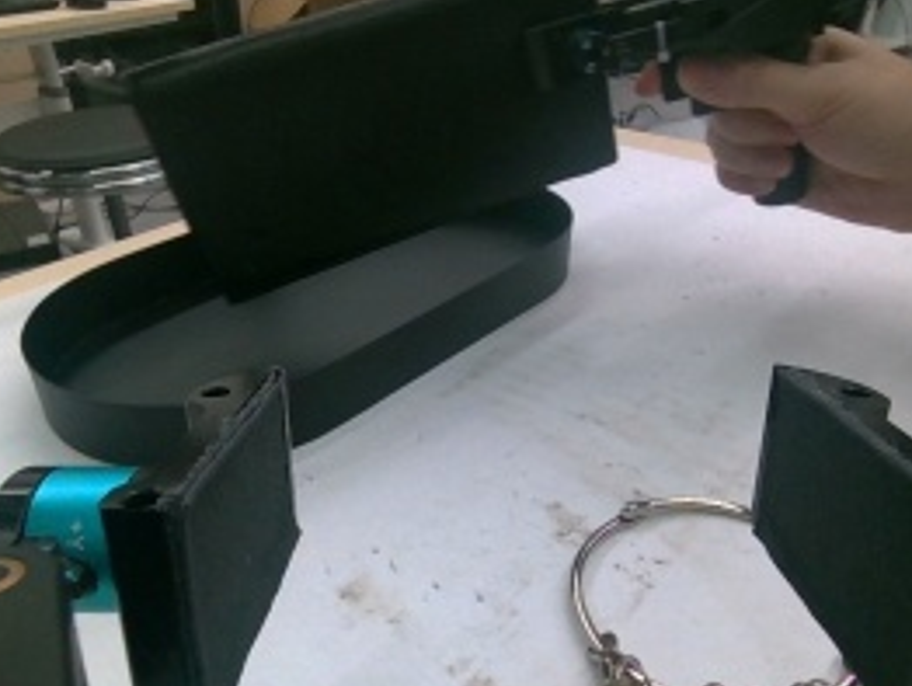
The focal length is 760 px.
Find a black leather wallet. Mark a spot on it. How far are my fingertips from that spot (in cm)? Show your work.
Where the fingertips would meet: pixel (524, 461), depth: about 11.4 cm
Black leather wallet: pixel (349, 127), depth: about 30.9 cm
Ahead = object depth - fingertip depth = 30.9 - 11.4 = 19.5 cm
Right of the fingertips: about -5.5 cm
Down from the fingertips: about -12.4 cm
Distance = sqrt(ahead^2 + right^2 + down^2) = sqrt(19.5^2 + (-5.5)^2 + (-12.4)^2) = 23.8 cm
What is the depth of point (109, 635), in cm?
22.2
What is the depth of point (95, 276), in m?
0.357
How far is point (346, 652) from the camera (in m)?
0.216
